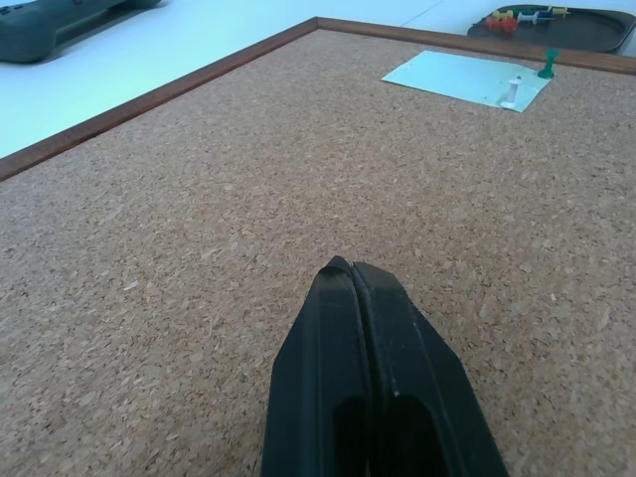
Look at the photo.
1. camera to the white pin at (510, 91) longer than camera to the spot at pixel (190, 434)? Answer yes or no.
Yes.
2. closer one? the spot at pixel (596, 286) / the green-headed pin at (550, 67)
spot at pixel (596, 286)
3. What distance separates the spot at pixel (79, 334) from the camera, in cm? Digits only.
10.9
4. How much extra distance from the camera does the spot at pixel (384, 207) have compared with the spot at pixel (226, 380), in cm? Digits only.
4.1
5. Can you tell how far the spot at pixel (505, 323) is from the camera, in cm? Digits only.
10.0
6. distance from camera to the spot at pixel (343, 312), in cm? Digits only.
7.7
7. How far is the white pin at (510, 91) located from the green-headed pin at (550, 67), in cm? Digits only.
3.2
